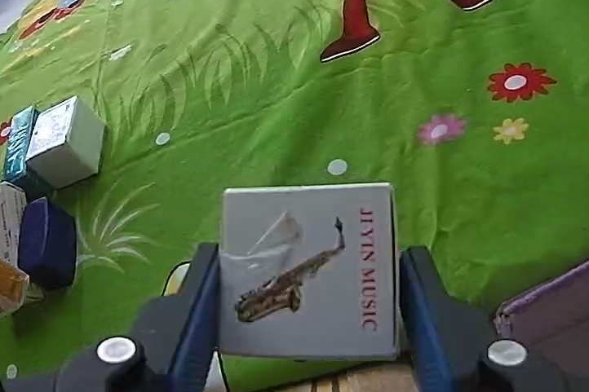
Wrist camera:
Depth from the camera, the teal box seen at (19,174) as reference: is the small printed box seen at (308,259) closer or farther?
closer
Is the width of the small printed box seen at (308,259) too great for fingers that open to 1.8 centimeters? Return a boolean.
true
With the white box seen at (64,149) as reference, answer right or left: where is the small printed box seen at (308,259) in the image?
right
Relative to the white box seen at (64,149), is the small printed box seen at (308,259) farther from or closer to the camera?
closer
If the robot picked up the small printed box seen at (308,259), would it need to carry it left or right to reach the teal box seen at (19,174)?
left
